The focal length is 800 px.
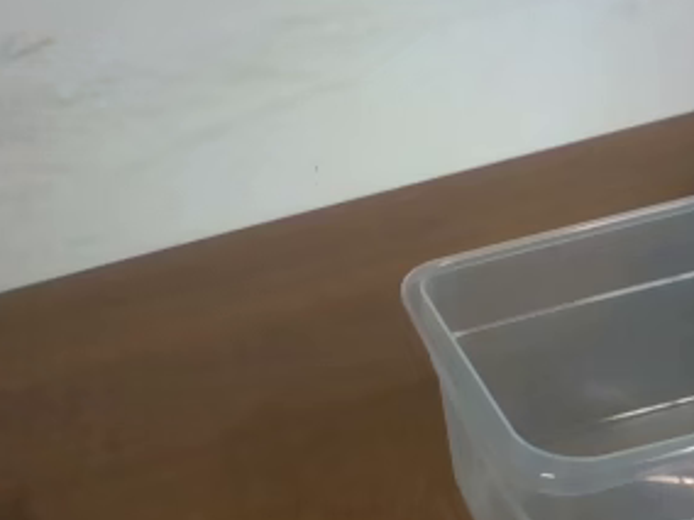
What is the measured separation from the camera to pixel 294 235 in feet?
1.981

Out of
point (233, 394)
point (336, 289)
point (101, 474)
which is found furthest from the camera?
point (336, 289)

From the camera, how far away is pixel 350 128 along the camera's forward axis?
62.7 centimetres

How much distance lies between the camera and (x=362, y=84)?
615 millimetres

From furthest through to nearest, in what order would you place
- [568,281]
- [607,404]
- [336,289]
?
[336,289], [607,404], [568,281]

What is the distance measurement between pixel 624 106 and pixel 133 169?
1.313 ft

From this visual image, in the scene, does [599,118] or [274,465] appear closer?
[274,465]

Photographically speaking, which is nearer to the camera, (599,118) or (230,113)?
(230,113)

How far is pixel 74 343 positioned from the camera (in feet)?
1.679

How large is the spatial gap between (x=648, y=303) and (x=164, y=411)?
0.249 meters

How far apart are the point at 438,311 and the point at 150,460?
0.175 meters

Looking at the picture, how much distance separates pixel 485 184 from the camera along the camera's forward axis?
635mm

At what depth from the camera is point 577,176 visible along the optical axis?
2.018 ft

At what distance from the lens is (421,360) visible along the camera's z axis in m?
0.431

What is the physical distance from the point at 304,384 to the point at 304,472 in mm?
71

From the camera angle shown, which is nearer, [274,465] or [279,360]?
[274,465]

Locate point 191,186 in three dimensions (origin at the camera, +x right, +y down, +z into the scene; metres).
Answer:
(-0.121, -0.056, 0.612)

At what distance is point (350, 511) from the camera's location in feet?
1.110

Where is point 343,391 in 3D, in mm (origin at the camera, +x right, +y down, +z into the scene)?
(-3, 70, 417)

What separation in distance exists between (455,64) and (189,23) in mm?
205

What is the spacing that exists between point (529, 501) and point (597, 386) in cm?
13.6

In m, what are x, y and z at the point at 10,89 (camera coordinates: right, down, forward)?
(-0.238, -0.121, 0.552)

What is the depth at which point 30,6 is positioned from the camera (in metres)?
0.535
